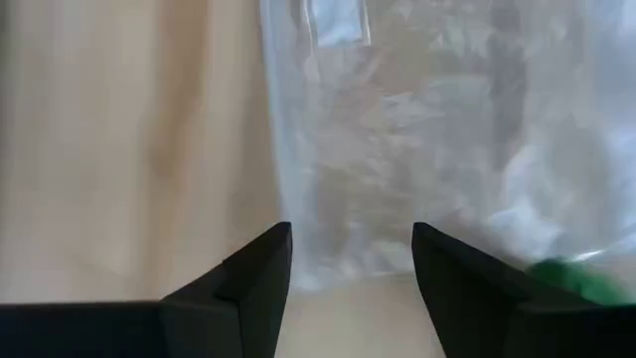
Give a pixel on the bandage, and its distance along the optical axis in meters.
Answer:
[570,280], 0.123 meters

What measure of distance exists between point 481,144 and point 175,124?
0.140m

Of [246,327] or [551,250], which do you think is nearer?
[246,327]

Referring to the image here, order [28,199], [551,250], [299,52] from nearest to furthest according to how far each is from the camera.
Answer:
[551,250] < [299,52] < [28,199]

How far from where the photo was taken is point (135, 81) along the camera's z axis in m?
0.160

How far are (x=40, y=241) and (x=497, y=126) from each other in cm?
22.8

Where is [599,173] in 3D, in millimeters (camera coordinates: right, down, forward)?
(108, -3, 124)

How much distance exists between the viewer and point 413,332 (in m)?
0.133

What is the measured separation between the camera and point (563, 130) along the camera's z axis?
0.127 metres

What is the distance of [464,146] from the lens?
13.3 centimetres

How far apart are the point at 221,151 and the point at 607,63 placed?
0.165 m

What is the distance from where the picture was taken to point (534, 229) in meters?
0.127

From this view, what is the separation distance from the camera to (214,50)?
0.154m

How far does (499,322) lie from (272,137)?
0.370 ft

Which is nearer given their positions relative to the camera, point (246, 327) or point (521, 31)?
point (246, 327)

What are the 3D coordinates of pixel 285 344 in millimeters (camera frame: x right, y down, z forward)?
(-17, 73, 142)

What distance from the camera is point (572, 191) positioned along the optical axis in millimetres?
125

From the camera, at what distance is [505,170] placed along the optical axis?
0.130m
